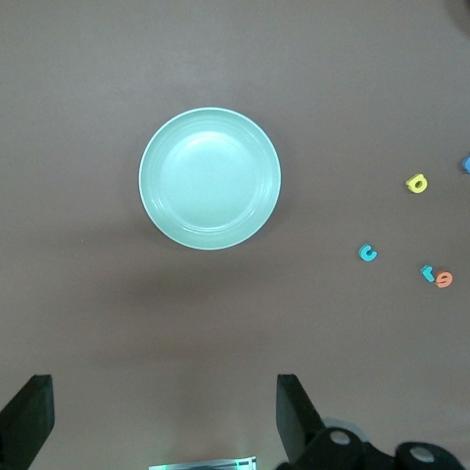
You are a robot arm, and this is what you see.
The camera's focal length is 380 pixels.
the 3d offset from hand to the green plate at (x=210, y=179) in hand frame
38 mm right, 114 mm up and 394 mm forward, relative to the hand.
